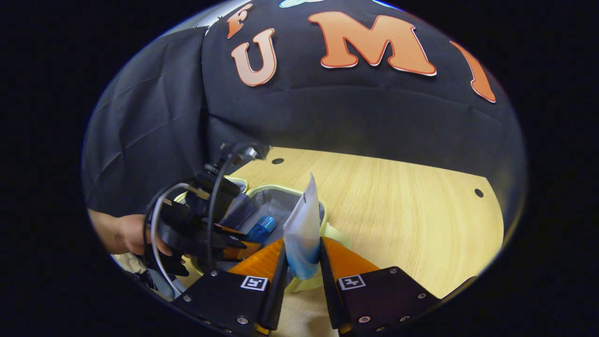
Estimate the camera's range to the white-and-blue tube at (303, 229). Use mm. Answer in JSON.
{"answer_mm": 102}
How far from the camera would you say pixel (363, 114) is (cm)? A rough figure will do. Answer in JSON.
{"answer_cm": 44}
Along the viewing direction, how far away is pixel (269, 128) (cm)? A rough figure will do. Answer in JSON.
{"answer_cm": 67}
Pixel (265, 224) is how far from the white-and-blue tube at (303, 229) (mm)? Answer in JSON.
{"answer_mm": 229}
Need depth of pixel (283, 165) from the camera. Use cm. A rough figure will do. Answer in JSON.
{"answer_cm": 61}
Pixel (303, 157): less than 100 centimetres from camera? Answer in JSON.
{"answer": true}
